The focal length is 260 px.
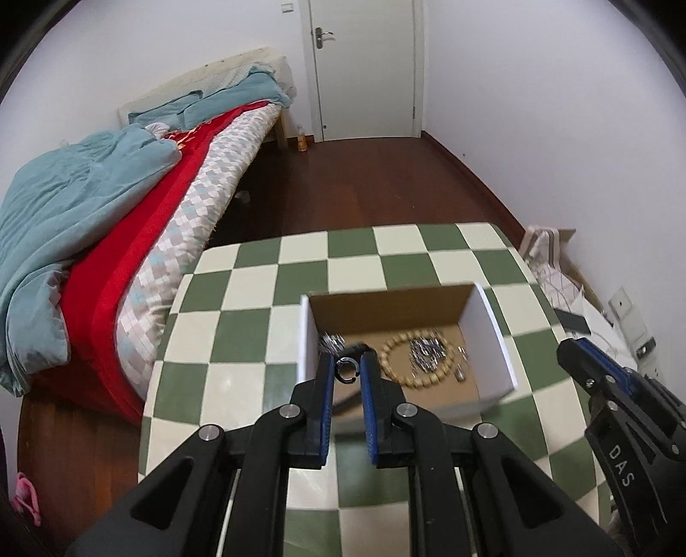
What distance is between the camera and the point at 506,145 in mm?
940

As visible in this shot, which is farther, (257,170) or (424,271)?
(257,170)

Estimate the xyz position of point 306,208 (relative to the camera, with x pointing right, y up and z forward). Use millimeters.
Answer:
(-196, 416, 1268)

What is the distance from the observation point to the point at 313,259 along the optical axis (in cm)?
37.6

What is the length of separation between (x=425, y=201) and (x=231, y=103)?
135.5 centimetres

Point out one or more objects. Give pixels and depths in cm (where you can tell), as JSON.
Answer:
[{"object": "small open ring", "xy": [345, 369]}, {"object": "bead bracelet", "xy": [418, 357]}, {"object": "cardboard box", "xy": [497, 338], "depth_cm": 20.2}, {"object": "checkered worktop", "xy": [257, 325], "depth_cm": 30.8}]

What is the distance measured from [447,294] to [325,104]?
2.070 meters

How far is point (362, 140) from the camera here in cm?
191.8

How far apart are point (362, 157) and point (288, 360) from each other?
173.2 cm

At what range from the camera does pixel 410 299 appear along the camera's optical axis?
10.07 inches

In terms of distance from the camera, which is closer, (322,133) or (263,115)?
(263,115)

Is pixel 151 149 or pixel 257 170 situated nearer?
pixel 151 149

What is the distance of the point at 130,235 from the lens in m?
0.397

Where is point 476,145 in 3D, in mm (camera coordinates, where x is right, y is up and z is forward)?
(755, 840, 1209)

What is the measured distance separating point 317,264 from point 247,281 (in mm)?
105

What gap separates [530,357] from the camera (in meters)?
0.253

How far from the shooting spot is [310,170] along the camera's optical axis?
1.563m

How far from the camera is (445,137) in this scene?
5.123 feet
